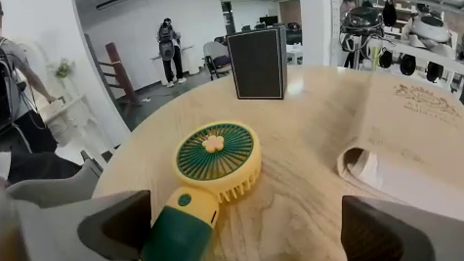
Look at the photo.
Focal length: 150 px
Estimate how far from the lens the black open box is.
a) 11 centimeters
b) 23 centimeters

b

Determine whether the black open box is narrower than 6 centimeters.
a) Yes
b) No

b

